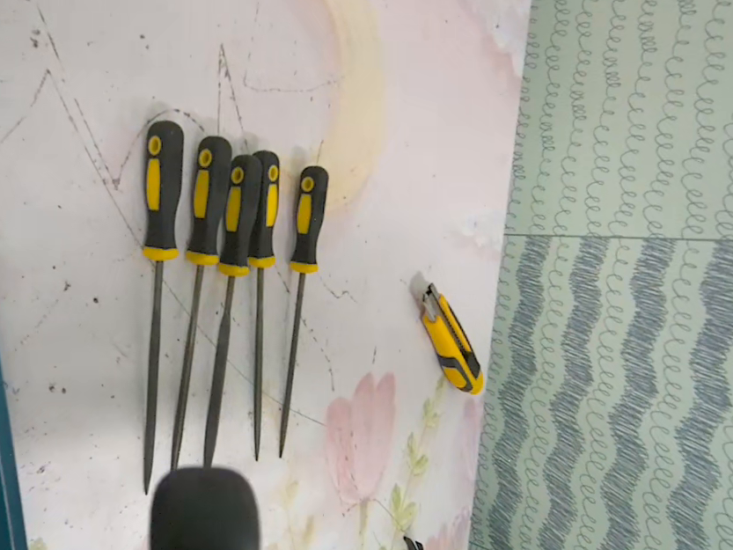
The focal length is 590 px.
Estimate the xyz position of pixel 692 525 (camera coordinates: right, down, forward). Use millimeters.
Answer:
(303, 232, 680)

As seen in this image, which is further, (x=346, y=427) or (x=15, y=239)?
(x=346, y=427)

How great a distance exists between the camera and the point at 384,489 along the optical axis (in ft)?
1.694

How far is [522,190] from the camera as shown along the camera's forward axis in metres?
0.784

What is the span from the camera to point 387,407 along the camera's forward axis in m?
0.512

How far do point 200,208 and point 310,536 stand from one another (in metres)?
0.251

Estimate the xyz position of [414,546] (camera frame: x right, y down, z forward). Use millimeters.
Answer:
(38, 232, 565)

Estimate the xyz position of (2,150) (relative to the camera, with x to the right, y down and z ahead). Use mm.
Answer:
(-144, -48, 210)

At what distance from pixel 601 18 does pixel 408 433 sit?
48.8cm

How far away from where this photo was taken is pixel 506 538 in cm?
76.9

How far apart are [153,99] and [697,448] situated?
2.046ft

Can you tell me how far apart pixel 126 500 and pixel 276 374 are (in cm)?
12.8

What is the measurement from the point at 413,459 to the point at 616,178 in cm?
37.2

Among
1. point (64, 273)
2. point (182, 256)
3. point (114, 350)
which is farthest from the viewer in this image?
point (182, 256)

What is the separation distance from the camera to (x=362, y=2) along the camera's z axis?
1.413 ft

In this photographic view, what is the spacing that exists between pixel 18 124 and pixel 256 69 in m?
0.156

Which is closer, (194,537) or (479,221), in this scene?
(194,537)

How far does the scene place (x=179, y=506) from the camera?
0.270 feet

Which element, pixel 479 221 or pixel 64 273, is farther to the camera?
pixel 479 221

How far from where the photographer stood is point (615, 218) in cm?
73.2

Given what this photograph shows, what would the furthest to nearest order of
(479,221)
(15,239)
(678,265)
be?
(678,265) > (479,221) > (15,239)

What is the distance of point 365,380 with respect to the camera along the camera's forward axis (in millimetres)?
477

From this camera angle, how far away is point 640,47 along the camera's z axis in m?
0.733
